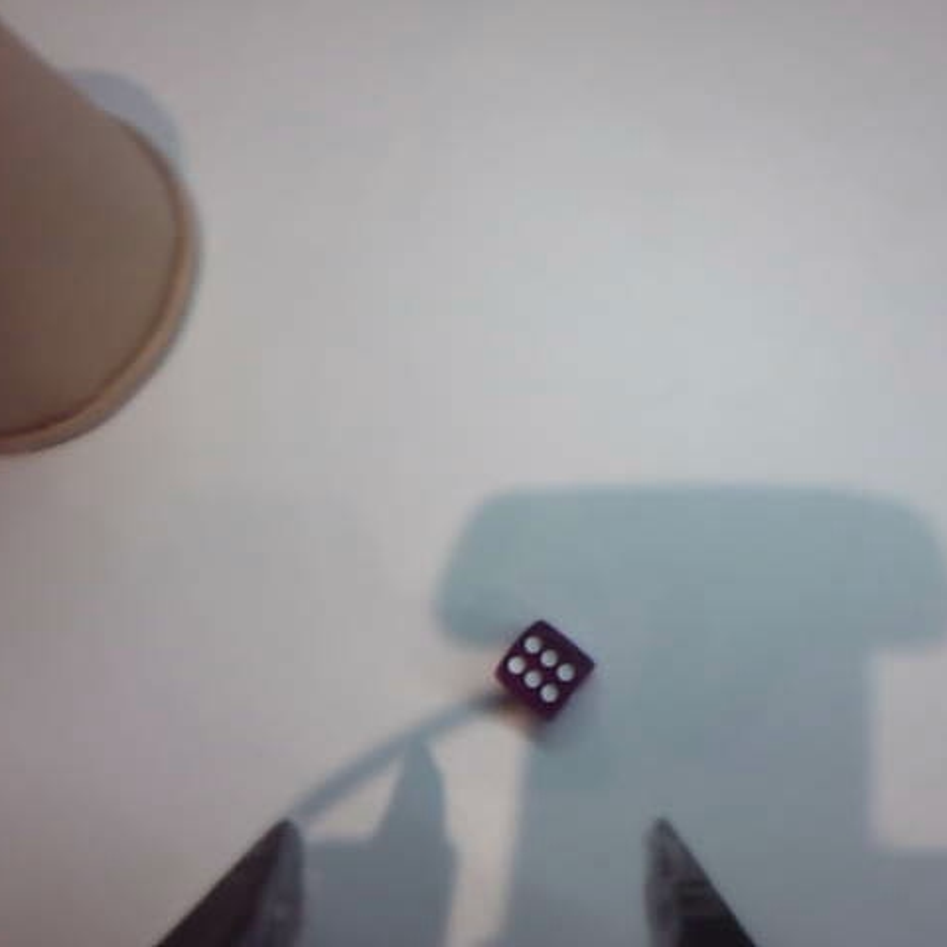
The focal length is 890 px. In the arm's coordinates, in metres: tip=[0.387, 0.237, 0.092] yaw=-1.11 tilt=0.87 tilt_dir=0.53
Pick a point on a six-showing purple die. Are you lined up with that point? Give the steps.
Six-showing purple die: at (543, 669)
Spot straight below the gripper: (530, 801)
Gap right in the picture ≈ 0.003 m
Gap up in the picture ≈ 0.020 m
Picture right, in the arm's axes = (cos(yaw), sin(yaw)) = (cos(-1.11), sin(-1.11)) = (0.445, -0.896)
Picture up, in the arm's axes = (-sin(yaw), cos(yaw)) = (0.896, 0.445)
Move = gap right × picture right + gap up × picture up = 0.003 × (0.445, -0.896) + 0.020 × (0.896, 0.445) = (0.019, 0.006) m
Goal = tip + move = (0.387, 0.237) + (0.019, 0.006) = (0.406, 0.243) m
Length of the move = √(0.019² + 0.006²) = 0.01992 m
Lined up (within 0.02 m)? 0.01992 < 0.02, so yes
